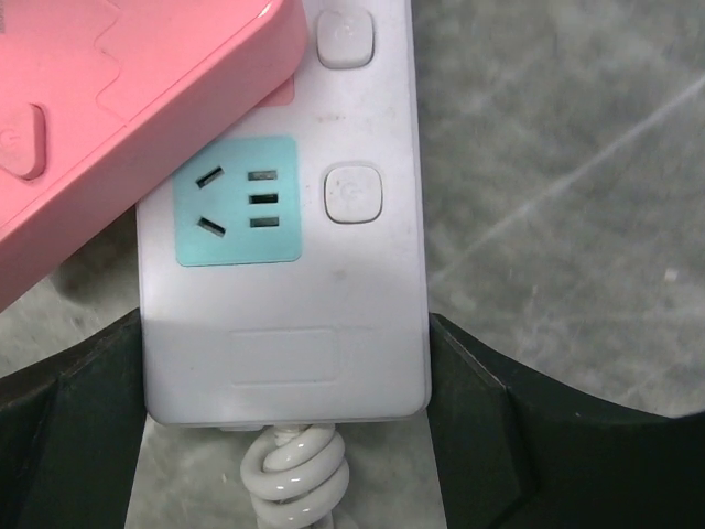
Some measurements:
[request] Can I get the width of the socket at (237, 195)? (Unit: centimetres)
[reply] 3.4
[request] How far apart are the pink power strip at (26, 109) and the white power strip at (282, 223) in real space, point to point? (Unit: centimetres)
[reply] 6.3
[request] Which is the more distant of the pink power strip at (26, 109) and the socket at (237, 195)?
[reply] socket
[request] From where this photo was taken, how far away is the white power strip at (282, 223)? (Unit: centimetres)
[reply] 12.9
